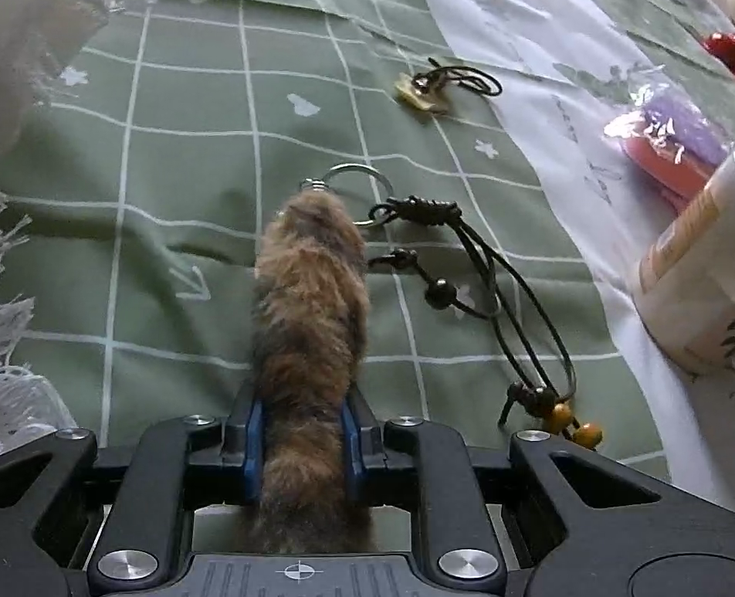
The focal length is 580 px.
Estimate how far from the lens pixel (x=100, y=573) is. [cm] 5.8 centimeters.
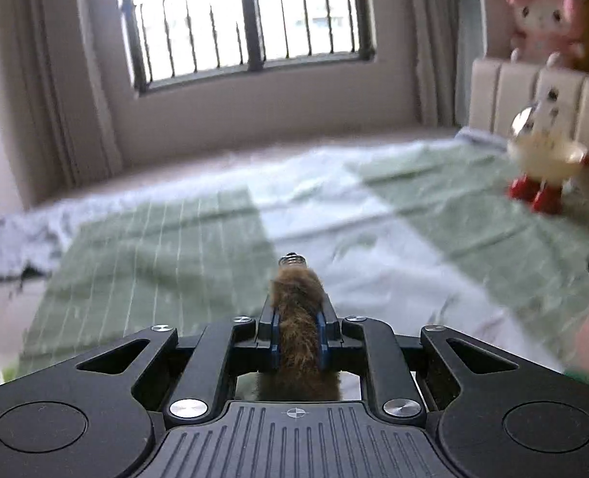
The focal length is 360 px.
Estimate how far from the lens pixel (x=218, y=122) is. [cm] 190.1 centimeters.
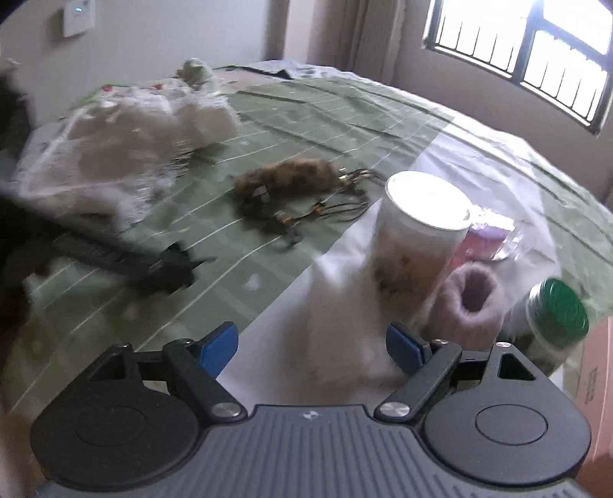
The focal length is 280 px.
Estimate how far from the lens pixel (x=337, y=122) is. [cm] 56.8 centimeters.
